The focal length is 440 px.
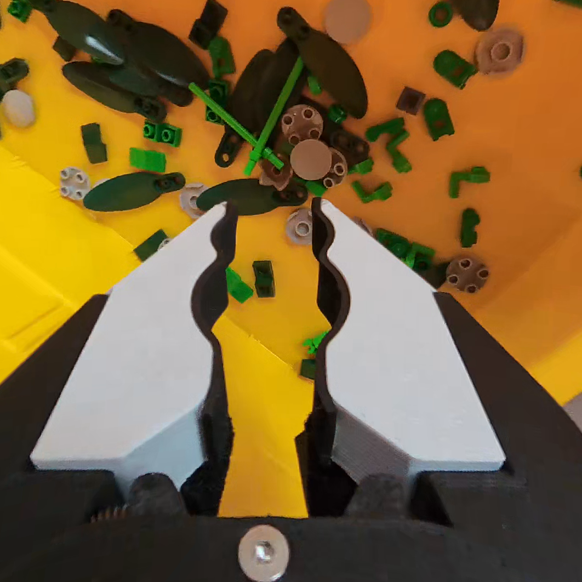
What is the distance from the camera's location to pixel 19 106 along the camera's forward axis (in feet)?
0.60

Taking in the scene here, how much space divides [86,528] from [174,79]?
15.3cm

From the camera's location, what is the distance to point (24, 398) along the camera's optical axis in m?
0.07

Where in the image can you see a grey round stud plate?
[300, 224]

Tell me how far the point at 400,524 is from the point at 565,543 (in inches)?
0.83

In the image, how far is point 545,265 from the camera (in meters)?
0.16

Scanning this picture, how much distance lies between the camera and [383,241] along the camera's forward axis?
0.580ft

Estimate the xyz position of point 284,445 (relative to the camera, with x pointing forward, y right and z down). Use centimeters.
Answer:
(18.4, -0.3, 6.0)

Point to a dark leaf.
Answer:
(245, 196)

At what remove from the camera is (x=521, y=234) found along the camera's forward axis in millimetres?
167

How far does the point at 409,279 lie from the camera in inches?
3.92

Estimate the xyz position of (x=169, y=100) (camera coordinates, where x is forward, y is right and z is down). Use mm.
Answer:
(167, -49, -77)

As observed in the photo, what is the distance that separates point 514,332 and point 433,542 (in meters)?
0.12

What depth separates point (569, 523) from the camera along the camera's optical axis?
2.40 inches

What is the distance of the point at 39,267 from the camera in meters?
0.17
